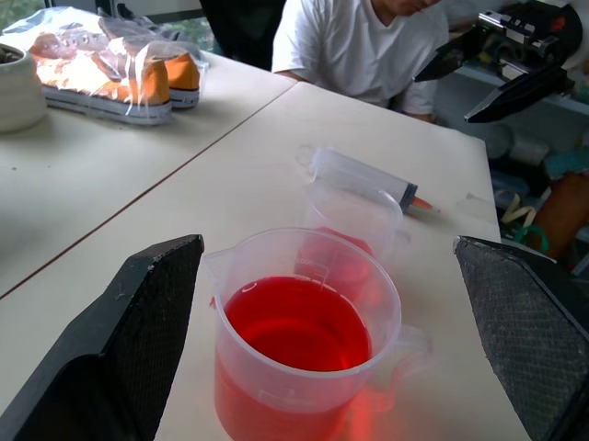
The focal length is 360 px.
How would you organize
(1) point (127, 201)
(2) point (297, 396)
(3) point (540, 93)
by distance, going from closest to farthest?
(2) point (297, 396), (3) point (540, 93), (1) point (127, 201)

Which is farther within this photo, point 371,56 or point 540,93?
point 371,56

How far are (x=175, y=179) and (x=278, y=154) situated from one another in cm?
14.7

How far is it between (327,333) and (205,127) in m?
0.374

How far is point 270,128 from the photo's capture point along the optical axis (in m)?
0.549

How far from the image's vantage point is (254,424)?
0.183 metres

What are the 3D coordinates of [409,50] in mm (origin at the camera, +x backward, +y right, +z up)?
(-951, 300, 448)

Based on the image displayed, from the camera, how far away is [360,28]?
905 mm

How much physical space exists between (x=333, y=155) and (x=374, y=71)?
0.568 meters

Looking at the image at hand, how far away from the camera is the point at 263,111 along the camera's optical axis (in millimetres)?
595

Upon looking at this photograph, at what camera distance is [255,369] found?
0.501 feet

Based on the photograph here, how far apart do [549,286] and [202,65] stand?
57.3 centimetres

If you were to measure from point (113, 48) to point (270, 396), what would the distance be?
485 mm

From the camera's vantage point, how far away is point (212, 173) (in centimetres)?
42.8

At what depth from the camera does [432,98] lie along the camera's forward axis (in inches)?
41.34

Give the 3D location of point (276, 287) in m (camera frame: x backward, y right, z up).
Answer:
(-0.229, -0.011, -0.042)

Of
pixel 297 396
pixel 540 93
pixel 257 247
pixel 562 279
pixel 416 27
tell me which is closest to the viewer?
pixel 562 279

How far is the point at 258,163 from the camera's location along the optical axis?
46.6 centimetres

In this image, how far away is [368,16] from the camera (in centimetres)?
89.4

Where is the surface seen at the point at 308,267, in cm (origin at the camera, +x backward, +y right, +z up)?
(-22.7, 0.9, -2.9)

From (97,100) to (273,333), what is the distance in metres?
0.389

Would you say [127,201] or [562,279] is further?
[127,201]
